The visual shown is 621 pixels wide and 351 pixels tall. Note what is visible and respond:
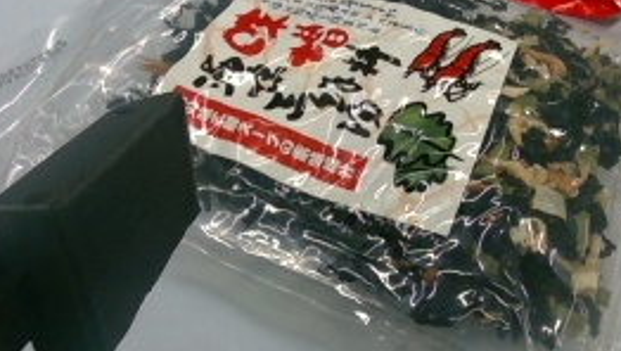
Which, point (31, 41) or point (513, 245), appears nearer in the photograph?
point (513, 245)

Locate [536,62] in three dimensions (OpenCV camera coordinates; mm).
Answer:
(94, -47, 201)

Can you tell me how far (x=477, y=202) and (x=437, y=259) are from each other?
2.3 cm

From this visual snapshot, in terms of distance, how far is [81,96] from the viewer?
20.8 cm

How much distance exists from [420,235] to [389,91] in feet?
0.195

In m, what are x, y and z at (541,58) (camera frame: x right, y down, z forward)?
(0.097, -0.049, 0.203)

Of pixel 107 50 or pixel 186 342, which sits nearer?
pixel 186 342

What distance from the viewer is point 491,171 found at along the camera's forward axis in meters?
0.167

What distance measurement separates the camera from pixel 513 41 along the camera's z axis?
8.07 inches

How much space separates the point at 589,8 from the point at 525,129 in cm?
10.5

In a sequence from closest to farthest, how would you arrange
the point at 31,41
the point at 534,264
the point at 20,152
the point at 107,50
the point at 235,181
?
the point at 534,264, the point at 235,181, the point at 20,152, the point at 107,50, the point at 31,41

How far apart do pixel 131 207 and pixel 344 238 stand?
0.316ft

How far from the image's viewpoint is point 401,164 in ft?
0.568

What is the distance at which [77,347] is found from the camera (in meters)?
0.072

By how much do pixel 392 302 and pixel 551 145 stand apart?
0.265 feet

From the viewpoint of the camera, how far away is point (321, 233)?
169mm

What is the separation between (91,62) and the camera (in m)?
0.220

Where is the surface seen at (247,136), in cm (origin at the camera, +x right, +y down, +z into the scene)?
(-2.2, -1.4, 18.7)

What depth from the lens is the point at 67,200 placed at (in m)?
0.067

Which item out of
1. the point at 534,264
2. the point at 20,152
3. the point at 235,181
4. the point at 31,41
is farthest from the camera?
the point at 31,41

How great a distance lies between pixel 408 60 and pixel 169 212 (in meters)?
0.136

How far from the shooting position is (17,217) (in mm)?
66

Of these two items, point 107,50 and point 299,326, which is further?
point 107,50
